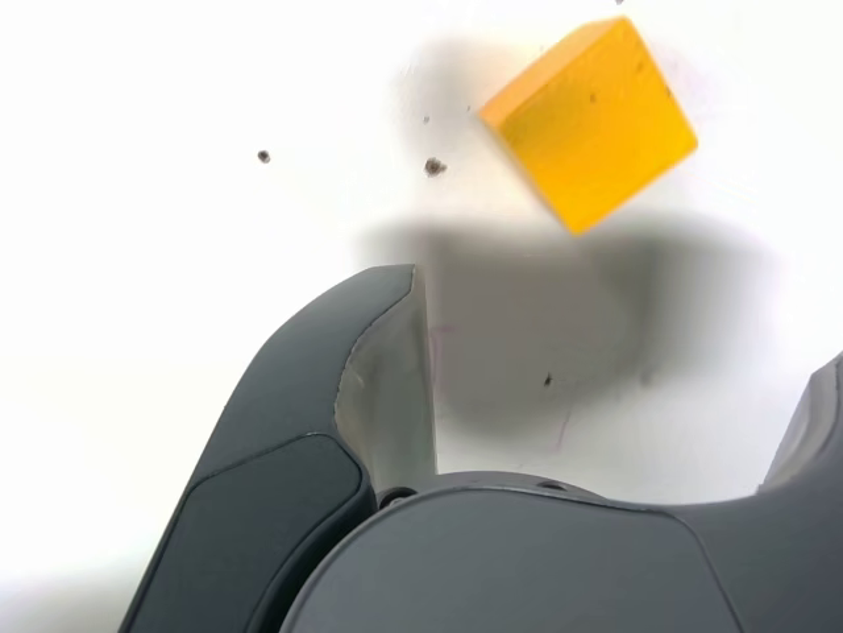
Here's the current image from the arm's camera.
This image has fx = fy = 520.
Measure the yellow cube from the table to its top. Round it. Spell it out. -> four centimetres
